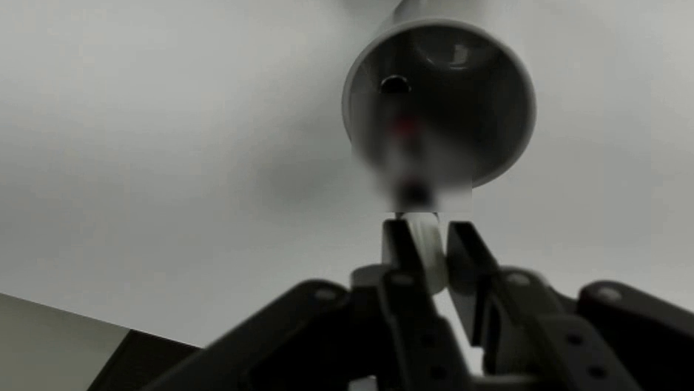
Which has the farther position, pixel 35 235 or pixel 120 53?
pixel 35 235

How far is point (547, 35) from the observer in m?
0.325

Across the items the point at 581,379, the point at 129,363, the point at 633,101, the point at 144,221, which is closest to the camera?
the point at 581,379

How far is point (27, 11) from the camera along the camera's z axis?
0.405 metres

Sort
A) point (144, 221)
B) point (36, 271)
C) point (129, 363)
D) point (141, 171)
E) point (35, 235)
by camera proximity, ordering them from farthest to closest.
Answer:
point (129, 363)
point (36, 271)
point (35, 235)
point (144, 221)
point (141, 171)

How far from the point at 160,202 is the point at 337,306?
408 mm

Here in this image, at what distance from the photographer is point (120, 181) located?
0.485 metres

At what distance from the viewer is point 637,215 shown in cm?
38.2

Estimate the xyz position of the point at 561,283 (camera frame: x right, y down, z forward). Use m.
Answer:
(0.169, 0.069, 0.432)

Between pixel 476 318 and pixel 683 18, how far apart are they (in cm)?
25.7

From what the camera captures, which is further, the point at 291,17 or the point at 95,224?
the point at 95,224

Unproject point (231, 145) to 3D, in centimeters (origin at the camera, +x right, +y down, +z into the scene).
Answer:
(-9.3, -4.0, 43.1)

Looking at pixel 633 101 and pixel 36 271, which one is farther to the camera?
pixel 36 271

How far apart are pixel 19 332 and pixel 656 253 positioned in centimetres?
105.0

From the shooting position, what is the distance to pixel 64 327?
1017mm

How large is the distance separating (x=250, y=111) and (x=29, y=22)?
7.23 inches

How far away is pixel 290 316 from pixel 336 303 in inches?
0.44

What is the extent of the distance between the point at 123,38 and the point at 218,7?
0.085m

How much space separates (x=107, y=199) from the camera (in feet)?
1.652

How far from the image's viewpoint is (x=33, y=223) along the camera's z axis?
55.2 centimetres

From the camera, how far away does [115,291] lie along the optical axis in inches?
23.00

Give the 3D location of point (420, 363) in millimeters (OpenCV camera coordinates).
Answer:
(12, 28, 92)

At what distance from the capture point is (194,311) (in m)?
0.570
